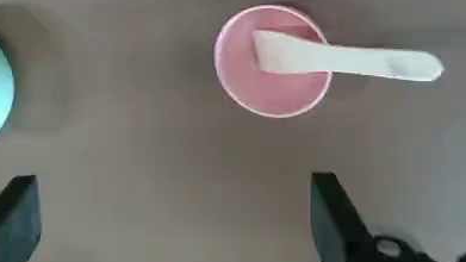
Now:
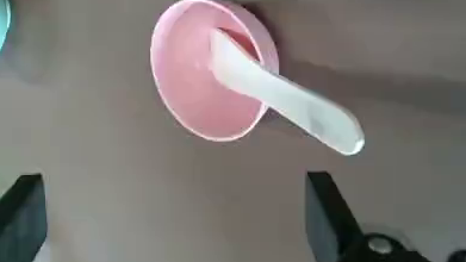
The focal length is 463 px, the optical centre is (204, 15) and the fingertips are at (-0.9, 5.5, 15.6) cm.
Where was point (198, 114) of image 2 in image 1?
[264, 101]
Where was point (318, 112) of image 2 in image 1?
[397, 60]
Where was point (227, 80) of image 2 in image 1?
[285, 67]
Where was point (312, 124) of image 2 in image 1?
[393, 70]
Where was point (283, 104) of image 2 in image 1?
[357, 65]
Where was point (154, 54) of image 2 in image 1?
[219, 61]
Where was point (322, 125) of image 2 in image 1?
[402, 69]
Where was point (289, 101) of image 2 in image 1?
[364, 61]
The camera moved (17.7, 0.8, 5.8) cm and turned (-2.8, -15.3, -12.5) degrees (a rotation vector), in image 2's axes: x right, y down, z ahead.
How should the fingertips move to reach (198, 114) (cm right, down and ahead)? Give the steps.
Match in image 1: (264, 101)
Lens distortion: small
Without the rotation = (264, 101) rotated by (2.8, 15.3, 12.5) degrees = (376, 108)
Disparity in x = 376 - 198 = 178 px
Pixels from centre = 376 - 204 = 172 px
Depth = (focal length * move right - pixels from centre * move ahead) / disparity = (463 * 17.7 - 172 * 5.8) / 178 = (8195.1 - 997.6) / 178 = 7197.5 / 178 = 40.4 cm
Right of the camera = (x - centre x) * depth / focal length = (198 - 204) * 40.4 / 463 = -0.5 cm
Down from the camera = (y - centre y) * depth / focal length = (114 - 15) * 40.4 / 463 = 8.6 cm
Offset = (right, down, depth) - fingertips = (-0.5, 8.6, 40.4) - (-0.9, 5.5, 15.6) = (0.4, 3.1, 24.8) cm
Between the fingers? no
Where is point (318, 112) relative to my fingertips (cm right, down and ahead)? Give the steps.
Match in image 1: (397, 60)
Lens distortion: small
Without the rotation = (397, 60) rotated by (2.8, 15.3, 12.5) degrees = (546, 105)
Disparity in x = 546 - 318 = 228 px
Pixels from centre = 546 - 204 = 342 px
Depth = (focal length * move right - pixels from centre * move ahead) / disparity = (463 * 17.7 - 342 * 5.8) / 228 = (8195.1 - 1983.6) / 228 = 6211.5 / 228 = 27.2 cm
Right of the camera = (x - centre x) * depth / focal length = (318 - 204) * 27.2 / 463 = 6.7 cm
Down from the camera = (y - centre y) * depth / focal length = (112 - 15) * 27.2 / 463 = 5.7 cm
Offset = (right, down, depth) - fingertips = (6.7, 5.7, 27.2) - (-0.9, 5.5, 15.6) = (7.6, 0.2, 11.6) cm
Between the fingers? no
